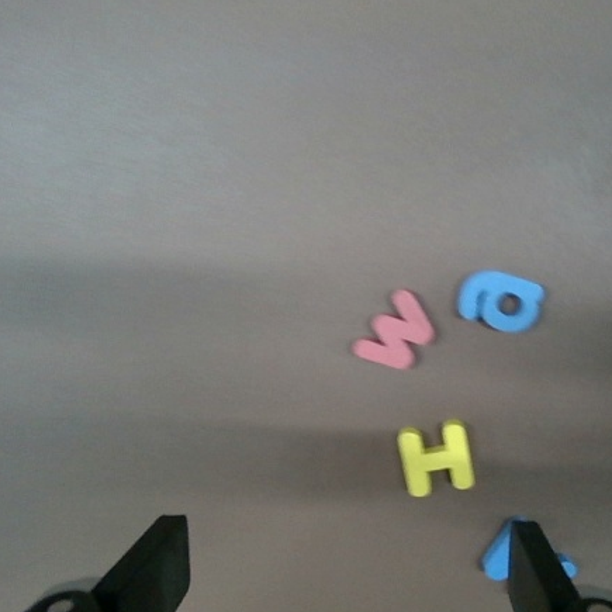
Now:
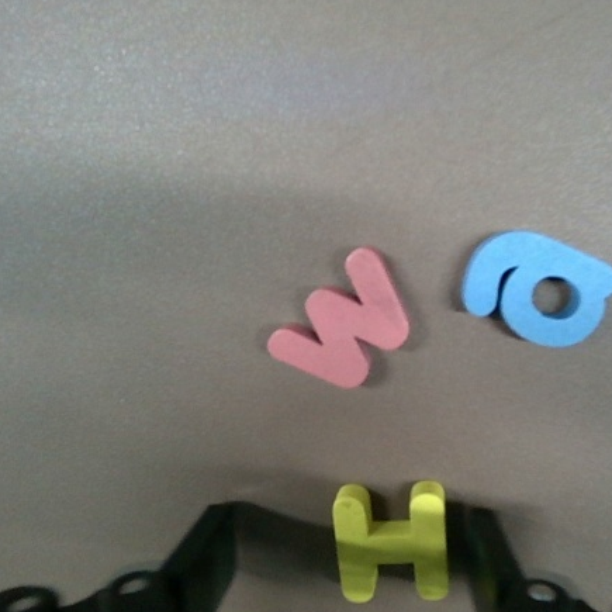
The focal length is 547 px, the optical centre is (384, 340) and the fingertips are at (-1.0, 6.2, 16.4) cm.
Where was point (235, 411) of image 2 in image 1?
[336, 391]
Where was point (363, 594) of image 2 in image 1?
[423, 491]
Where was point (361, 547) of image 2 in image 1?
[418, 462]
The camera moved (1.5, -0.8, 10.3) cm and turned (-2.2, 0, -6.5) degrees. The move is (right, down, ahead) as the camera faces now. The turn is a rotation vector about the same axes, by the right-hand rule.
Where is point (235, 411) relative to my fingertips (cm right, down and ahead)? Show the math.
Match in image 1: (336, 391)
Lens distortion: small
Corrected for the turn = (336, 391) rotated by (2.2, 0, 6.5) degrees = (332, 364)
Parallax in x = 332 - 235 = 97 px
Pixels from centre = 332 - 384 = -52 px
Depth = (focal length · move right - pixels from centre · move ahead) / parallax = (547 · 1.5 - (-52) · 10.3) / 97 = (820.5 - (-535.6)) / 97 = 1356.1 / 97 = 14.0 cm
Right of the camera = (x - centre x) · depth / focal length = (235 - 384) · 14.0 / 547 = -3.8 cm
Down from the camera = (y - centre y) · depth / focal length = (411 - 340) · 14.0 / 547 = 1.8 cm
Offset = (right, down, depth) - fingertips = (-3.8, 1.8, 14.0) - (-1.0, 6.2, 16.4) = (-2.8, -4.4, -2.4) cm
Between the fingers? no
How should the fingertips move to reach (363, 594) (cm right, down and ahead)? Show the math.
Match in image 1: (423, 491)
Lens distortion: small
Corrected for the turn = (423, 491) rotated by (2.2, 0, 6.5) degrees = (407, 472)
Parallax in y = 472 - 594 = -122 px
Pixels from centre = 472 - 340 = 132 px
Depth = (focal length · move down - pixels from centre · move ahead) / parallax = (547 · (-0.8) - 132 · 10.3) / (-122) = (-437.6 - 1359.6) / (-122) = -1797.2 / (-122) = 14.7 cm
Right of the camera = (x - centre x) · depth / focal length = (363 - 384) · 14.7 / 547 = -0.6 cm
Down from the camera = (y - centre y) · depth / focal length = (594 - 340) · 14.7 / 547 = 6.8 cm
Offset = (right, down, depth) - fingertips = (-0.6, 6.8, 14.7) - (-1.0, 6.2, 16.4) = (0.4, 0.6, -1.7) cm
Between the fingers? yes
